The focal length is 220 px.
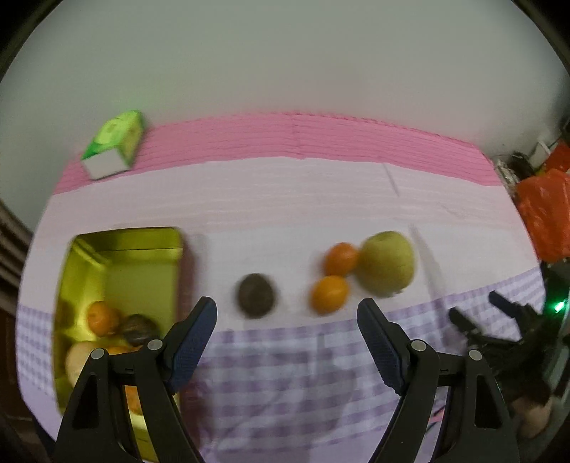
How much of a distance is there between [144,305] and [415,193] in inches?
17.47

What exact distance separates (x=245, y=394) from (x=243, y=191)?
0.826 ft

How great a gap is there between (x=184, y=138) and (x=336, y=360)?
1.389 ft

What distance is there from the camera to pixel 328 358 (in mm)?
201

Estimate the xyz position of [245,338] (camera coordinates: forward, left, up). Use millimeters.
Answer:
(203, 40, -97)

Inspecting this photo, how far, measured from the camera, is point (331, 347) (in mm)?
207

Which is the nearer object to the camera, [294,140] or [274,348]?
[274,348]

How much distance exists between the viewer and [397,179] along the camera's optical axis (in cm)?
34.6

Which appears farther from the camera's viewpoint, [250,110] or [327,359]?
[250,110]

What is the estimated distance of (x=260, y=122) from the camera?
0.380 meters

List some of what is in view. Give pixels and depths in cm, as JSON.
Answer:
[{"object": "dark round fruit", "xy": [255, 295], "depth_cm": 20.1}, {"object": "table", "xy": [285, 199], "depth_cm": 29.4}, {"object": "green pear", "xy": [387, 263], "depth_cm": 20.0}, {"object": "gold tin", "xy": [143, 264], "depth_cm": 22.5}]

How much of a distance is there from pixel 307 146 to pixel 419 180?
0.748ft

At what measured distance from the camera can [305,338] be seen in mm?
209

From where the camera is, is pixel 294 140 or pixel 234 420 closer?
pixel 234 420

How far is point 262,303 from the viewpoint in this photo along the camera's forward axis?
0.666 feet

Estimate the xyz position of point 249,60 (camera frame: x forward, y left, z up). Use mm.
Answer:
(283, 63, 318)

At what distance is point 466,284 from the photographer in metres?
0.259

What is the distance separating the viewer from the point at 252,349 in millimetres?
198
